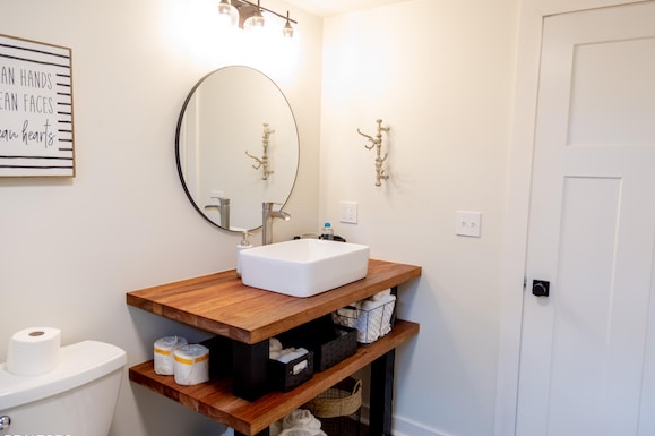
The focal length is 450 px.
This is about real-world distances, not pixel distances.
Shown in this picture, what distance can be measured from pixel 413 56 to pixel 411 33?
111 mm

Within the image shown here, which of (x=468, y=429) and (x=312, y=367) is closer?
(x=312, y=367)

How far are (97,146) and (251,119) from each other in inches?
29.2

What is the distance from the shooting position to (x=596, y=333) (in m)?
1.84

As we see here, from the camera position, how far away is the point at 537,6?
184 cm

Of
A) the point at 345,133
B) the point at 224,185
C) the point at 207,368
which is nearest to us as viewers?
the point at 207,368

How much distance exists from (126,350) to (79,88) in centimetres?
95

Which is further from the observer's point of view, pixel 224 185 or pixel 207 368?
pixel 224 185

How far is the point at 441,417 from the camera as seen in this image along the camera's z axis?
224 cm

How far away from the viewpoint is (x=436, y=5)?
2.12 metres

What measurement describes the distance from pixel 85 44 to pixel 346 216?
146 cm

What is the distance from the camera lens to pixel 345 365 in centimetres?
178

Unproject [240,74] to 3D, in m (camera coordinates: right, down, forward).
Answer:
(-0.40, -0.65, 2.07)

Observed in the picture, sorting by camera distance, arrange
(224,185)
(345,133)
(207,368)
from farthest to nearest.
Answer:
(345,133), (224,185), (207,368)

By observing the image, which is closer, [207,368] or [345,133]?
[207,368]

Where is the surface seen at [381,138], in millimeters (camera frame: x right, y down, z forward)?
(281, -408, 2337)

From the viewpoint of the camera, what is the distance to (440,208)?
85.8 inches

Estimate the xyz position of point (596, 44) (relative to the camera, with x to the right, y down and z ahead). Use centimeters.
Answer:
(105, -68, 177)

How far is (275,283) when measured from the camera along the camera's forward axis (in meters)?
1.73

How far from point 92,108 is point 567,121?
180 cm

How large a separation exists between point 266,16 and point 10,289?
155 cm

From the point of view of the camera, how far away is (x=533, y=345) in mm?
1964

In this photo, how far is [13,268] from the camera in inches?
55.2
